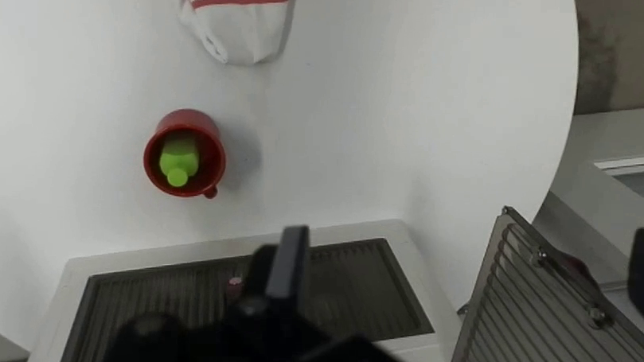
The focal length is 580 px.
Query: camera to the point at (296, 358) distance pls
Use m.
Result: 0.10 metres.
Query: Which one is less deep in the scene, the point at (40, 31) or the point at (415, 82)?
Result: The point at (40, 31).
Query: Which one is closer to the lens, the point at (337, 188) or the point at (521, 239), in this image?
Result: The point at (521, 239).
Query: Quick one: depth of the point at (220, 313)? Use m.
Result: 0.74 metres.
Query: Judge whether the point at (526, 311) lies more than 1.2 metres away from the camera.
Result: Nope.
